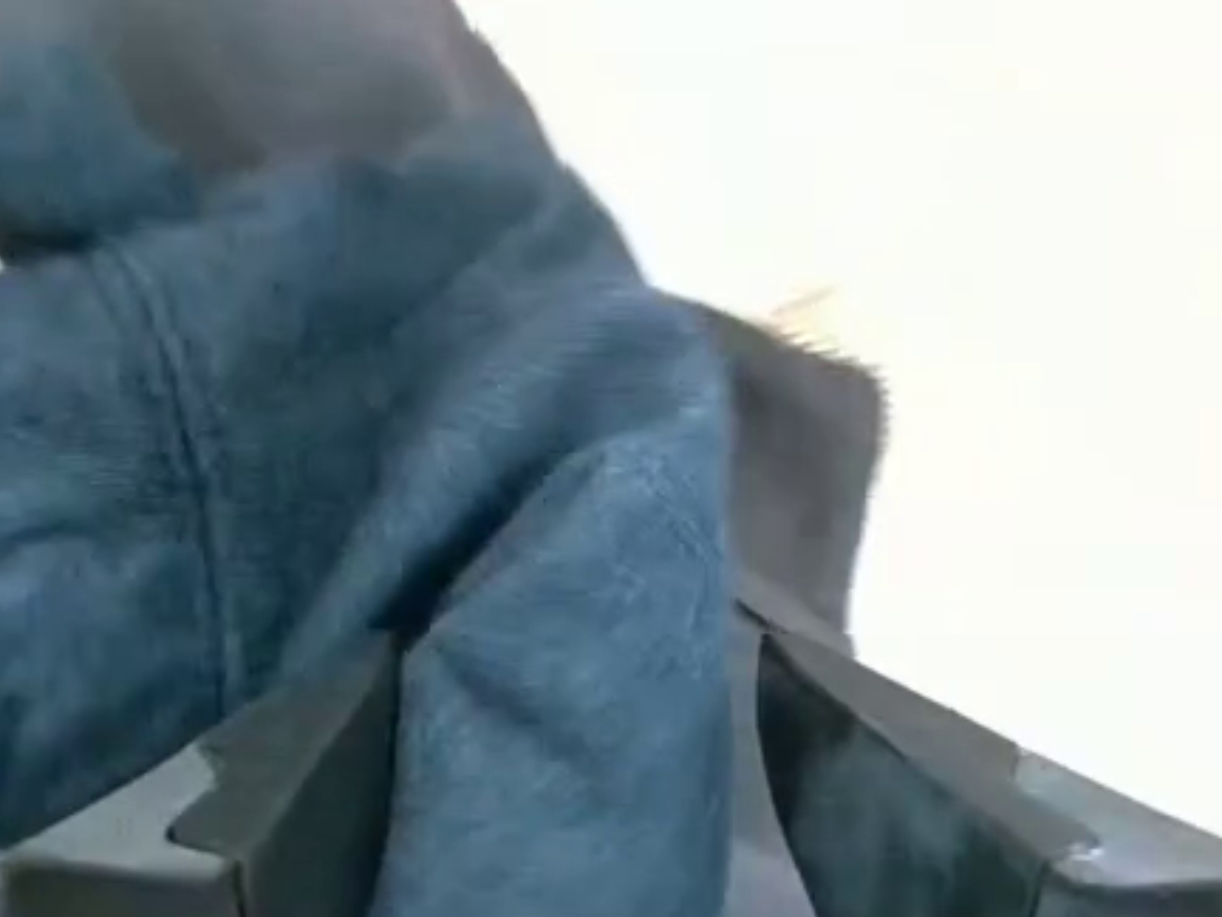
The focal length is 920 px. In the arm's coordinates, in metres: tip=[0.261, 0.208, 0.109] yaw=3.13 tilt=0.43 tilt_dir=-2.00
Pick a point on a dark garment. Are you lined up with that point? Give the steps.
Dark garment: at (569, 740)
Where the gripper would land: (589, 678)
Gap right in the image: about -0.007 m
Gap up in the image: about -0.004 m
Image right, in the arm's axes = (cos(yaw), sin(yaw)) = (cos(3.13), sin(3.13)) = (-1.000, 0.012)
Image up, in the arm's axes = (-sin(yaw), cos(yaw)) = (-0.012, -1.000)
Move = gap right * image right + gap up * image up = -0.007 * (-1.000, 0.012) + (-0.004) * (-0.012, -1.000) = (0.007, 0.004) m
Target = tip + move = (0.261, 0.208) + (0.007, 0.004) = (0.268, 0.212) m
Distance to move = sqrt(0.007^2 + 0.004^2) = 0.008 m
Lined up (within 0.02 m)? 0.008 < 0.02, so yes
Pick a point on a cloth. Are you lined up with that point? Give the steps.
Cloth: at (162, 510)
Where the gripper would land: (589, 678)
Gap right in the image: about -0.049 m
Gap up in the image: about 0.020 m
Image right, in the arm's axes = (cos(yaw), sin(yaw)) = (cos(3.13), sin(3.13)) = (-1.000, 0.012)
Image up, in the arm's axes = (-sin(yaw), cos(yaw)) = (-0.012, -1.000)
Move = gap right * image right + gap up * image up = -0.049 * (-1.000, 0.012) + 0.020 * (-0.012, -1.000) = (0.049, -0.021) m
Target = tip + move = (0.261, 0.208) + (0.049, -0.021) = (0.310, 0.187) m
Distance to move = sqrt(0.049^2 + (-0.021)^2) = 0.053 m
Lined up (within 0.02 m)? 0.053 >= 0.02, so no
